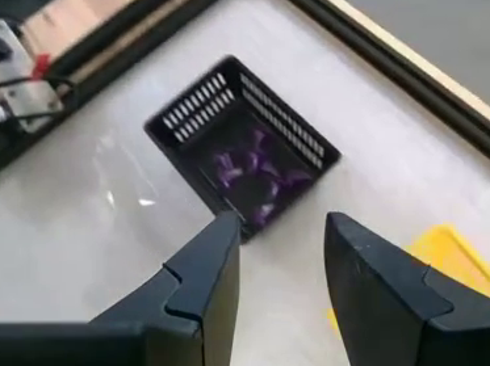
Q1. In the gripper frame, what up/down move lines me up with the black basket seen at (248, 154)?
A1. down: 0.083 meters

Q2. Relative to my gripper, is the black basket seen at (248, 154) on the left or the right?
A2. left

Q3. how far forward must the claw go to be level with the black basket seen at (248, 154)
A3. 0.307 meters

